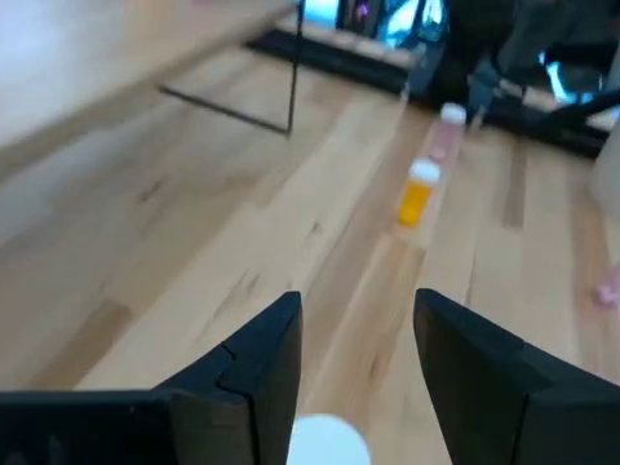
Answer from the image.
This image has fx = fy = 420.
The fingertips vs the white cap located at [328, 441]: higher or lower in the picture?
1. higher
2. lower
1
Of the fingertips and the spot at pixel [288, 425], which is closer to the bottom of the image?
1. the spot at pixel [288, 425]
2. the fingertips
1
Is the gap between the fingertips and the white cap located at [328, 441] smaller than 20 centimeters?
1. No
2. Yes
2
